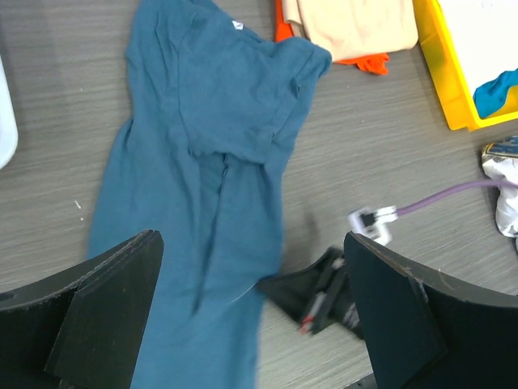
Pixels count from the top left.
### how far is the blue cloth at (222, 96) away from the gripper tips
33.3 cm

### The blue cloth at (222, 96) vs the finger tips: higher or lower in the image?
higher

